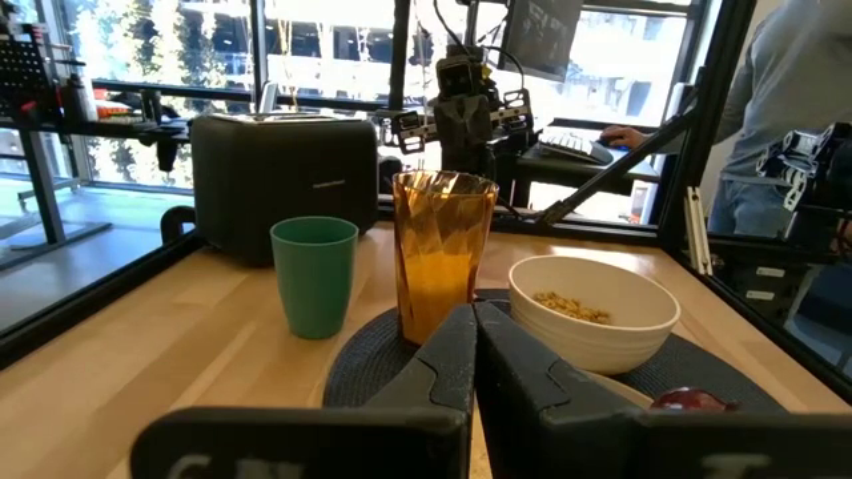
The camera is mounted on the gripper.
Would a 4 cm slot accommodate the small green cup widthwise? no
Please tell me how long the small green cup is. It measures roughly 11.5 cm.
